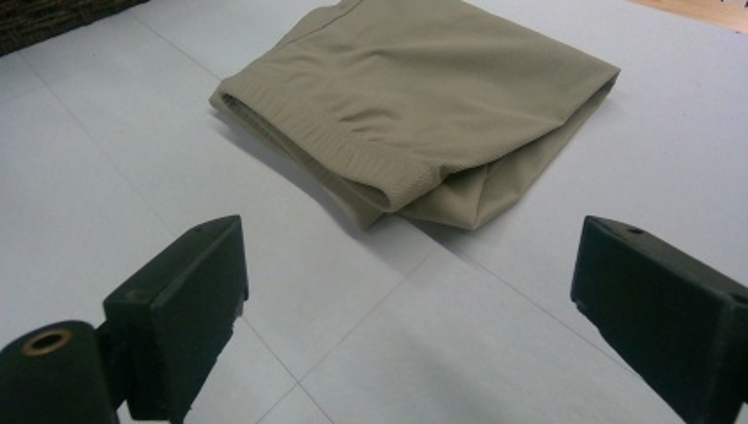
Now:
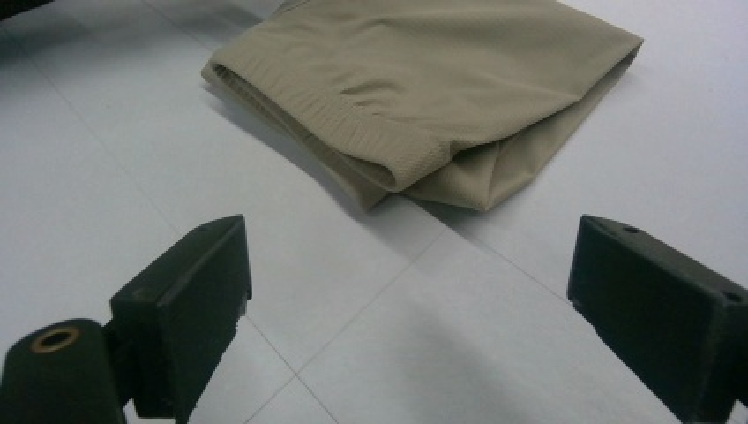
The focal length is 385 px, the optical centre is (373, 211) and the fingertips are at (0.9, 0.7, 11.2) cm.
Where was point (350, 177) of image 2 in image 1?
[348, 198]
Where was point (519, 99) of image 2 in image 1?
[505, 125]
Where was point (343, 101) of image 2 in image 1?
[342, 128]
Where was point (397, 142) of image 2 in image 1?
[392, 166]
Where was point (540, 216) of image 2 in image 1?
[526, 234]
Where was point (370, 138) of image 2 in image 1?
[367, 162]
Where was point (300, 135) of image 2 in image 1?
[302, 159]
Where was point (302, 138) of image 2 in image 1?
[304, 162]
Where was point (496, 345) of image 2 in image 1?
[485, 355]
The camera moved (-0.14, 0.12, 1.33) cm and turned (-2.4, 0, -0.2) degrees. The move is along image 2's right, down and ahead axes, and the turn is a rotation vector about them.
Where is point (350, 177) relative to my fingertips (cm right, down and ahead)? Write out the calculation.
Same point in image 1: (348, 198)
Lens distortion: small
Without the rotation = (348, 198) rotated by (2.4, 0, 0.2) degrees = (348, 182)
Disparity in y = 182 - 177 = 5 px, too small to triangulate
Depth by eye ≈ 17.6 cm
Right of the camera = (x - centre x) * depth / focal length = (350 - 373) * 17.6 / 385 = -1.1 cm
Down from the camera = (y - centre y) * depth / focal length = (177 - 211) * 17.6 / 385 = -1.6 cm
From the fingertips = (right, down, depth) - fingertips = (-1.1, -1.6, 17.6) - (0.9, 0.7, 11.2) = (-2.0, -2.3, 6.4) cm
Between the fingers? no
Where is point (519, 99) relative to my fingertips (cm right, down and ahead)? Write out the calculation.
Same point in image 1: (505, 125)
Lens distortion: small
Without the rotation = (505, 125) rotated by (2.4, 0, 0.2) degrees = (507, 108)
Disparity in x = 507 - 519 = -12 px
Pixels from centre = 507 - 373 = 134 px
Depth = (focal length * move right - pixels from centre * move ahead) / disparity = (385 * (-0.14) - 134 * 1.33) / (-12) = (-53.9 - 178.22) / (-12) = -232.12 / (-12) = 19.3 cm
Right of the camera = (x - centre x) * depth / focal length = (519 - 373) * 19.3 / 385 = 7.3 cm
Down from the camera = (y - centre y) * depth / focal length = (99 - 211) * 19.3 / 385 = -5.6 cm
From the fingertips = (right, down, depth) - fingertips = (7.3, -5.6, 19.3) - (0.9, 0.7, 11.2) = (6.4, -6.3, 8.1) cm
Between the fingers? no
